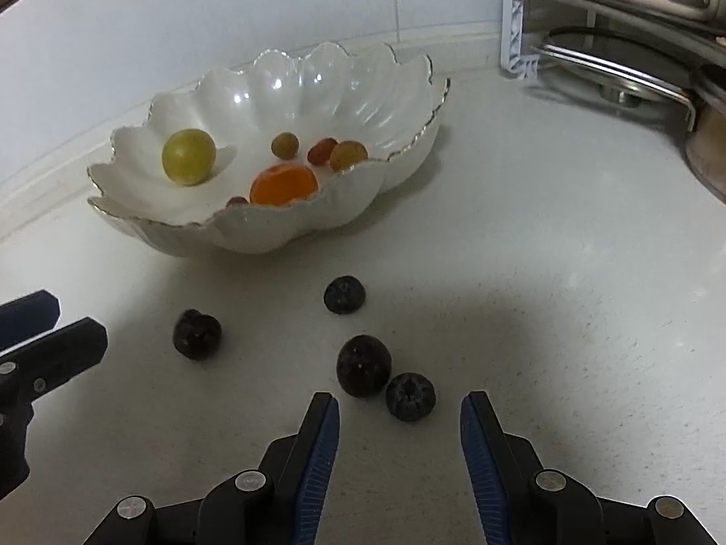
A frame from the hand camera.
Turn the image a quarter turn anticlockwise: which of the blueberry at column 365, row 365 or the orange fruit at column 280, row 184 is then nearer the left-hand edge?
Answer:
the orange fruit
If the screen darkens row by row starting at the top, which of the orange fruit at column 280, row 184 or the blueberry goes dark first?
Answer:
the orange fruit
